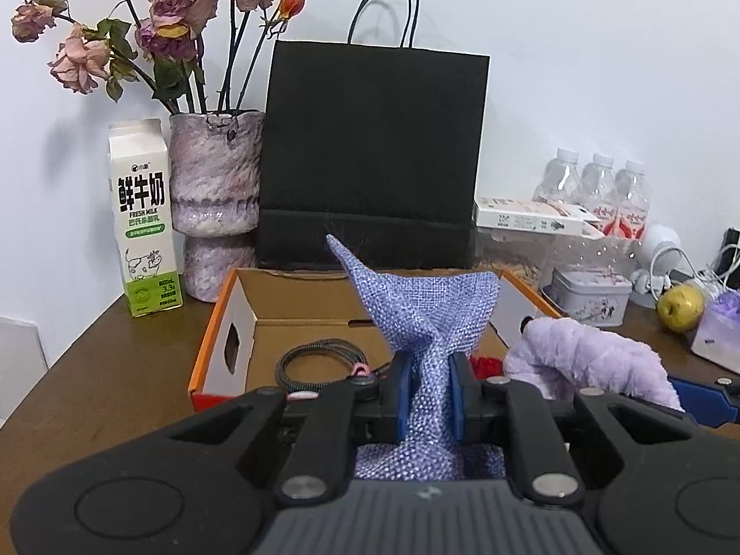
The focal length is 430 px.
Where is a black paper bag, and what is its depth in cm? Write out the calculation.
Location: (370, 133)
Edges: (263, 153), (476, 165)
Size in the image = sqrt((476 - 263)^2 + (165 - 153)^2) = 213 px
True size: about 24.6 cm
Depth = focal length * true size / size in the image = 430 * 24.6 / 213 = 49.7 cm
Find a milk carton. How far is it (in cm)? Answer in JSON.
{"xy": [140, 175], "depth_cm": 39.8}
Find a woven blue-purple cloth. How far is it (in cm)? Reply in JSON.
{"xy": [456, 315], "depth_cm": 18.0}
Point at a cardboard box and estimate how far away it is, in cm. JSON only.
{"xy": [265, 313], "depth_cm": 46.6}
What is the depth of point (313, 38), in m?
0.52
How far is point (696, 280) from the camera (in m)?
0.64
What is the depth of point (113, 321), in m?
0.42
